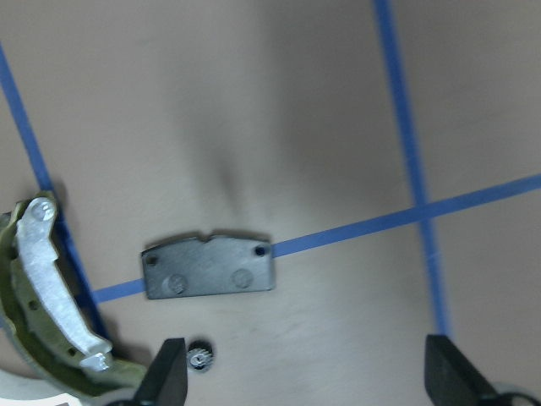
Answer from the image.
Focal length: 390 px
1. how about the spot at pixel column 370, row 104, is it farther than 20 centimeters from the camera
yes
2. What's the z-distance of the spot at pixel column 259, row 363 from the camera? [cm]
29.2 centimeters
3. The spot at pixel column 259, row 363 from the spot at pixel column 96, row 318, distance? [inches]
4.9 inches
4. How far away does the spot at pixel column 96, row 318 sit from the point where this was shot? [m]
0.288 meters
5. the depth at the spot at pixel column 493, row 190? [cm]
26.2 centimeters
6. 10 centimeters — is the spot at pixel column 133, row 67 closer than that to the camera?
no
